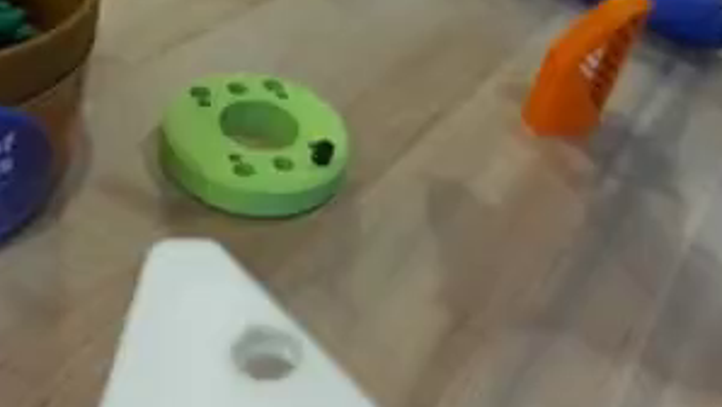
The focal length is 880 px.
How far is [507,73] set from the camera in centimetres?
54.3

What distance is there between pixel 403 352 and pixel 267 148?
0.127 meters

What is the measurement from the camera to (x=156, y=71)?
459mm

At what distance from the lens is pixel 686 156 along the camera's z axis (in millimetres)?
521

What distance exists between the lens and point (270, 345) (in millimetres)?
112

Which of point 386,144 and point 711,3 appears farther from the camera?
point 711,3

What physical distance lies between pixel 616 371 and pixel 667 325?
4.5cm

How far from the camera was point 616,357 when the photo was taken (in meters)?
0.386

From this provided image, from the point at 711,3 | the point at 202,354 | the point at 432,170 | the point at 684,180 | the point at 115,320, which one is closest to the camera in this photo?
the point at 202,354

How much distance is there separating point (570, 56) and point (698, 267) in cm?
12.8

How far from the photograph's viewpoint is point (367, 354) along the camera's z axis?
35.5cm

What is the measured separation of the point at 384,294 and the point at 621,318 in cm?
11.3

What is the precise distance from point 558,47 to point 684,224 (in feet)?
0.382

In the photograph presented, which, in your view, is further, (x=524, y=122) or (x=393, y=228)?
(x=524, y=122)

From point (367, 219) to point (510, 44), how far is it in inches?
8.44

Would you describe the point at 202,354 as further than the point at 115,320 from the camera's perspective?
No

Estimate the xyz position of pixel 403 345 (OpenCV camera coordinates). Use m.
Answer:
(0.017, 0.057, 0.362)

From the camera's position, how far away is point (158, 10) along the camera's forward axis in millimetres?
501

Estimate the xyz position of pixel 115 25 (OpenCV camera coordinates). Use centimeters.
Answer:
(-13.4, -9.8, 48.0)

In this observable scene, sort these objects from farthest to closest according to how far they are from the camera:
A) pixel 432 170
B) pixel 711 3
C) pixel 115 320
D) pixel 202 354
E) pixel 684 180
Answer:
pixel 711 3
pixel 684 180
pixel 432 170
pixel 115 320
pixel 202 354

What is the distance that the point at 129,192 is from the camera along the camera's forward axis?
38.9 cm

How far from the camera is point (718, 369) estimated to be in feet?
1.299

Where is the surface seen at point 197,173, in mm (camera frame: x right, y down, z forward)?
(-71, -13, 386)
